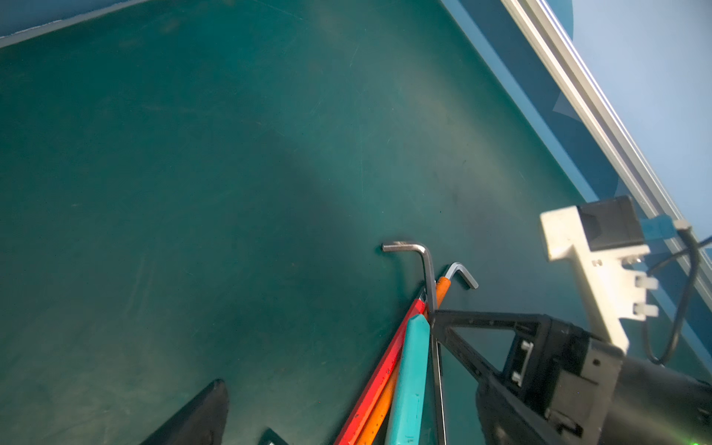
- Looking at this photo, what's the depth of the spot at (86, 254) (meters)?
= 0.134
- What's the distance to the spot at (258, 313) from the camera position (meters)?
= 0.165
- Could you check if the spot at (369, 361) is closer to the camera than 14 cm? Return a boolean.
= False
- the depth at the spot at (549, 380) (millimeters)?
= 131
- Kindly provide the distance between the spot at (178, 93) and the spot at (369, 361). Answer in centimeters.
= 22.9
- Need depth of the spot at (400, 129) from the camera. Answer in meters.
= 0.270
